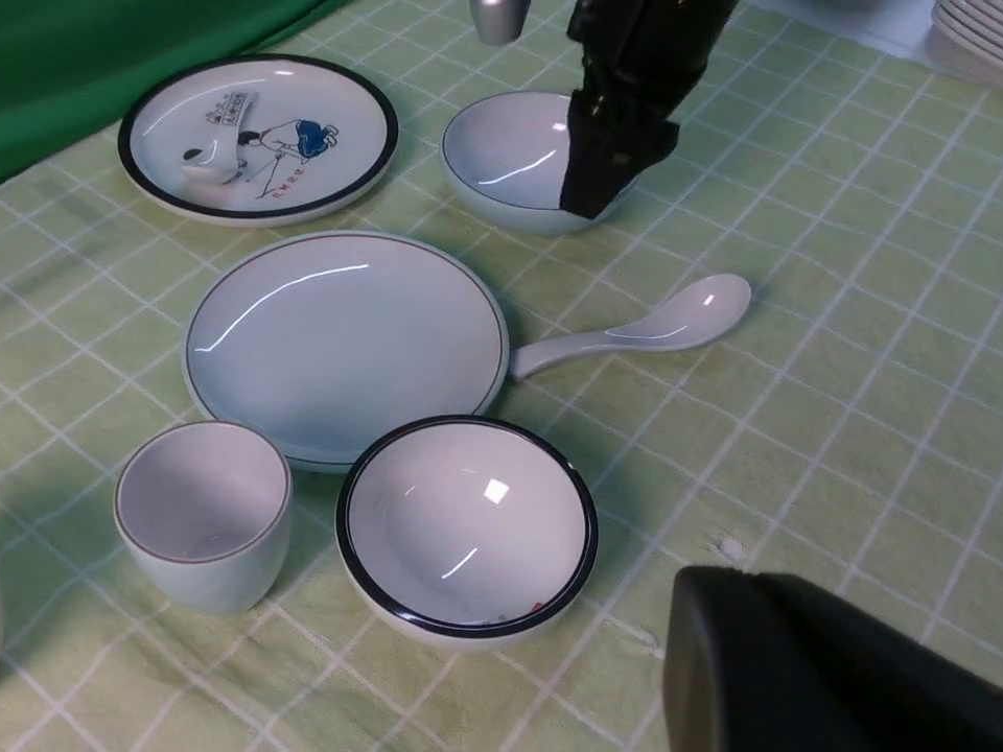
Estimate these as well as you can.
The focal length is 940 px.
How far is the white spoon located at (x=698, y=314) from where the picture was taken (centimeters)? roughly 53.2 cm
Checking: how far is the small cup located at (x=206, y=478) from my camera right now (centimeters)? roughly 43.0 cm
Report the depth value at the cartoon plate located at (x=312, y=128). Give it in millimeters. roughly 669 mm
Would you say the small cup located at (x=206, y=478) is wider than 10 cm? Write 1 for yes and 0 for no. 0
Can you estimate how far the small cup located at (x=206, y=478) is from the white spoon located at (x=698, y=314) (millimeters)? roughly 288 mm
